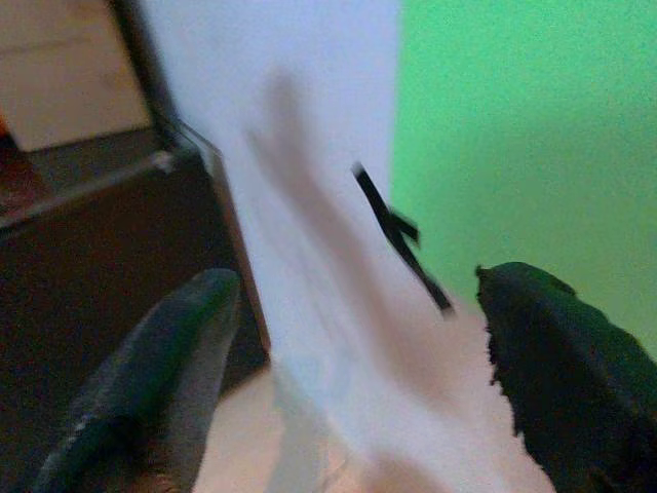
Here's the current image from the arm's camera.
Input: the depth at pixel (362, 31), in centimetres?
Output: 22.3
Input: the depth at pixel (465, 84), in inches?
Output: 7.1
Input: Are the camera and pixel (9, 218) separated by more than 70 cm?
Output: no
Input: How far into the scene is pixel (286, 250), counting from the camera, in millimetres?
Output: 516
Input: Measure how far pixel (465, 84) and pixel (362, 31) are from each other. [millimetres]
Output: 74
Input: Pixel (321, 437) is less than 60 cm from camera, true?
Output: no
